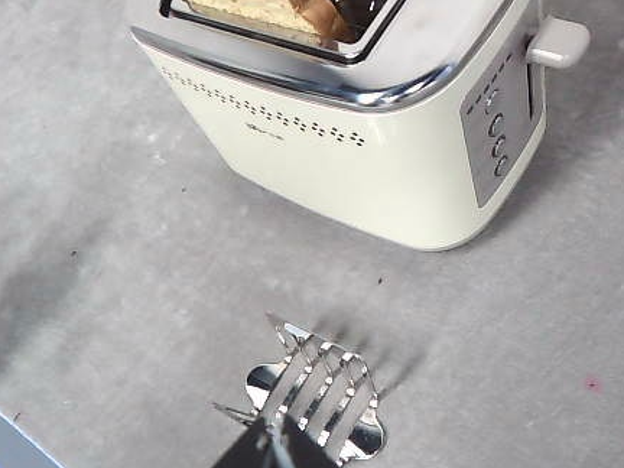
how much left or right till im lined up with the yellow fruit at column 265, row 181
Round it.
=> not in the image
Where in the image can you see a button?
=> column 497, row 126
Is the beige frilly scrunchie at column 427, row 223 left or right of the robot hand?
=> not visible
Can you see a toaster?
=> yes
